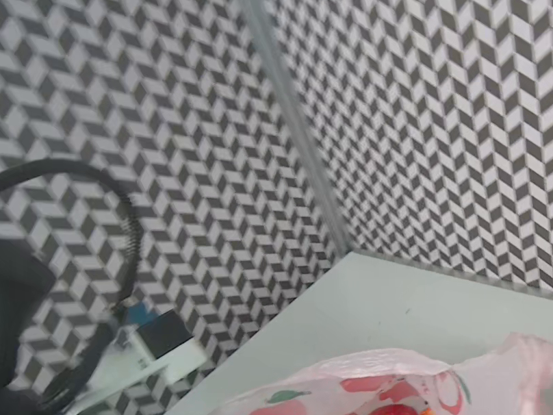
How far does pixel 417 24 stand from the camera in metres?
0.58

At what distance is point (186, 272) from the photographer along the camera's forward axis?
0.84 meters

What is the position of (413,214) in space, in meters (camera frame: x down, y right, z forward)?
(0.010, 0.235, 0.756)

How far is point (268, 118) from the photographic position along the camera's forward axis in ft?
2.91

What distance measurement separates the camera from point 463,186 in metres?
0.64

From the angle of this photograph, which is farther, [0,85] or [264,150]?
[264,150]

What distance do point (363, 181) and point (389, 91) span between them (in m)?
0.19

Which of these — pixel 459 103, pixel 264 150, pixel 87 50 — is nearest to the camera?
pixel 459 103

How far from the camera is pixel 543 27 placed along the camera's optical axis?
45.6 centimetres

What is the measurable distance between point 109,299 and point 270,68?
0.44m

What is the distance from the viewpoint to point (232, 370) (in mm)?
759

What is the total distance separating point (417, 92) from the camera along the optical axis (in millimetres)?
635

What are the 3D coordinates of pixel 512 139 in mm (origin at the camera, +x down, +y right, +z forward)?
(-83, 301, 543)

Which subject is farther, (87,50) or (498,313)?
(87,50)

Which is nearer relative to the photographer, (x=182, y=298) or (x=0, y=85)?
(x=0, y=85)

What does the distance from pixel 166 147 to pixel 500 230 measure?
1.737ft

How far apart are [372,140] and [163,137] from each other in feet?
1.07

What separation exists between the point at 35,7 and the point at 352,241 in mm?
590

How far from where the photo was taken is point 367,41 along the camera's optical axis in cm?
66.9

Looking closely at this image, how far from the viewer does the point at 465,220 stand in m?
0.67

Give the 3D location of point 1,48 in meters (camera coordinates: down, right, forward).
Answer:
(-0.173, -0.312, 0.678)

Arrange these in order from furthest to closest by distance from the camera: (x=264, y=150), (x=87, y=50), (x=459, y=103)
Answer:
1. (x=264, y=150)
2. (x=87, y=50)
3. (x=459, y=103)

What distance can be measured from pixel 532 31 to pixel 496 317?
35.7cm
